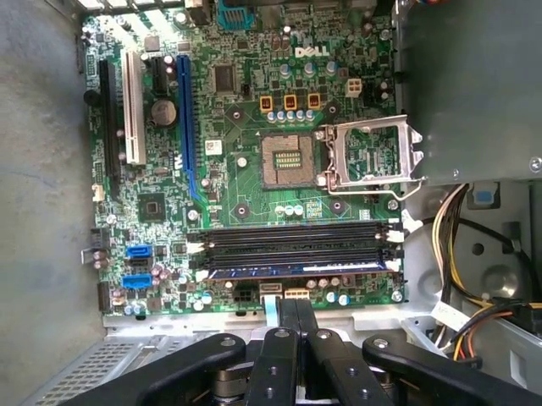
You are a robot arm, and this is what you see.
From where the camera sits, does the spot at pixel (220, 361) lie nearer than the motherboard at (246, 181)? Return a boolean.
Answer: True
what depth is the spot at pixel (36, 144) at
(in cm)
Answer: Roughly 21.8 cm from the viewpoint.
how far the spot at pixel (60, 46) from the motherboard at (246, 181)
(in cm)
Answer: Close to 17.1 cm.
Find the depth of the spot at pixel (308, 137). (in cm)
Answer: About 26.2 cm from the camera.
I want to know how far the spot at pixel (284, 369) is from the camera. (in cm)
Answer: About 8.9 cm.
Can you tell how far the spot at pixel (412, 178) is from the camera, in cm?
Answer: 23.8 cm.
